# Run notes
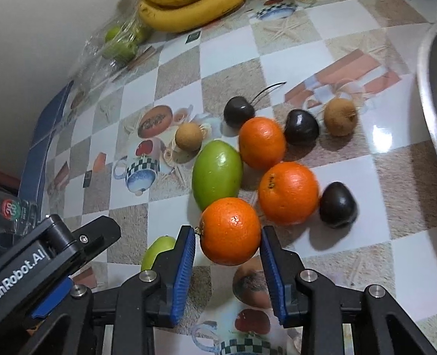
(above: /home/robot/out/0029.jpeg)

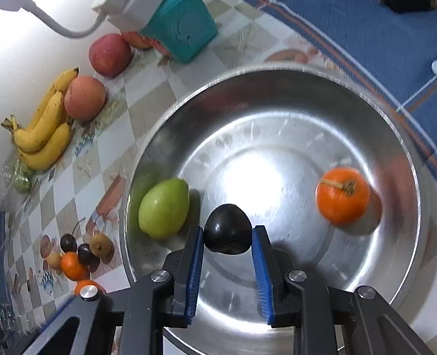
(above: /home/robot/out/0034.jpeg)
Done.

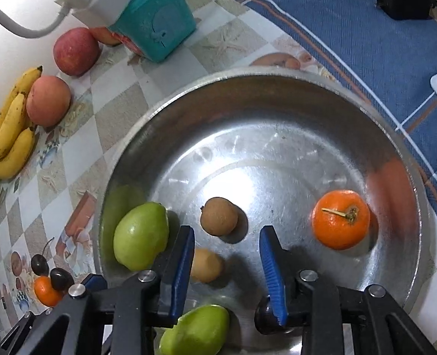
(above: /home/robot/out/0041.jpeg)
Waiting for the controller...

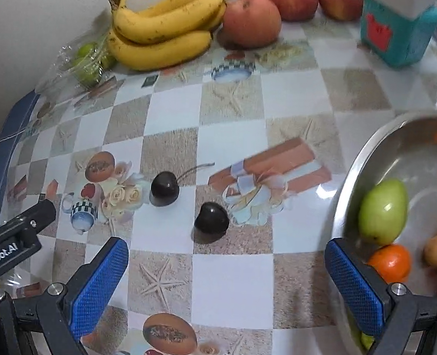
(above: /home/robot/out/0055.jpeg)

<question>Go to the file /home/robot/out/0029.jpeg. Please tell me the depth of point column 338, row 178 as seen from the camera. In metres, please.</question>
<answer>0.147</answer>
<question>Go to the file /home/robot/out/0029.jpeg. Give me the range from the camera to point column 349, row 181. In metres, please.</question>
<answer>0.143</answer>
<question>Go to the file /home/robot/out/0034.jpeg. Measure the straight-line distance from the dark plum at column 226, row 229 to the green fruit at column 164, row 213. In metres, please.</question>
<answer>0.074</answer>
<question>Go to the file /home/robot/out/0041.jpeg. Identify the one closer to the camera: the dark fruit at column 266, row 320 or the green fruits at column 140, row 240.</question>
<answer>dark fruit</answer>
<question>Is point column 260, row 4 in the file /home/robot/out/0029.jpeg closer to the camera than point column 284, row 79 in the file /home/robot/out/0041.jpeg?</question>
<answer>no</answer>
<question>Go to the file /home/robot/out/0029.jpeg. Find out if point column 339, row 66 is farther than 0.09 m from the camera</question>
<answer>yes</answer>
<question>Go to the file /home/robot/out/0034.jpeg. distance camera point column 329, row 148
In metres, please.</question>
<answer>0.165</answer>
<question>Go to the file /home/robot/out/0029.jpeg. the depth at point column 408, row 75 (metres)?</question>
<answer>0.133</answer>
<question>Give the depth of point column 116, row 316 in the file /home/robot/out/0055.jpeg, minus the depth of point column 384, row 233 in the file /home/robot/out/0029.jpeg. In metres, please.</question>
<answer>0.065</answer>
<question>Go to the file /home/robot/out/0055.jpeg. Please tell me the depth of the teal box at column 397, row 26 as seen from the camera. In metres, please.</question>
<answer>0.145</answer>
